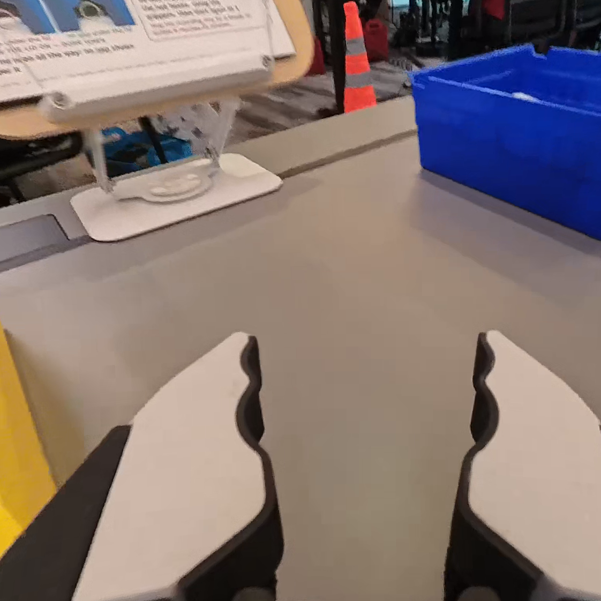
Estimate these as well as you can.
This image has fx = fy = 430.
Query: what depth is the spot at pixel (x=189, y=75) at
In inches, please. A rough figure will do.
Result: The distance between the camera and the spot at pixel (x=189, y=75) comes out to 18 inches.
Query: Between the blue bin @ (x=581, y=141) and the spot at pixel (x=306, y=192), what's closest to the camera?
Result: Of the blue bin @ (x=581, y=141) and the spot at pixel (x=306, y=192), the camera is closer to the blue bin @ (x=581, y=141).
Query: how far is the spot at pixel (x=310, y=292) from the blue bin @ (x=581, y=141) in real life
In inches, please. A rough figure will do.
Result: As the crow flies, the blue bin @ (x=581, y=141) to the spot at pixel (x=310, y=292) is 10 inches.
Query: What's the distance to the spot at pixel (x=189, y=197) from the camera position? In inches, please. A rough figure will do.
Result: The spot at pixel (x=189, y=197) sits 22 inches from the camera.
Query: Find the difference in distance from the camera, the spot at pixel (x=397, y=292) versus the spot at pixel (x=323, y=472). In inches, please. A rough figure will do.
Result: The difference in camera distance, the spot at pixel (x=397, y=292) minus the spot at pixel (x=323, y=472), is 5 inches.
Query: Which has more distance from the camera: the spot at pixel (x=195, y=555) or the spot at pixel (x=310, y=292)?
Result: For the spot at pixel (x=310, y=292) versus the spot at pixel (x=195, y=555), the deeper object is the spot at pixel (x=310, y=292).
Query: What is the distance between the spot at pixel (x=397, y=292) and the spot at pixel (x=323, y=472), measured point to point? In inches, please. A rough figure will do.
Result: Taking depth into account, the spot at pixel (x=397, y=292) and the spot at pixel (x=323, y=472) are 7 inches apart.
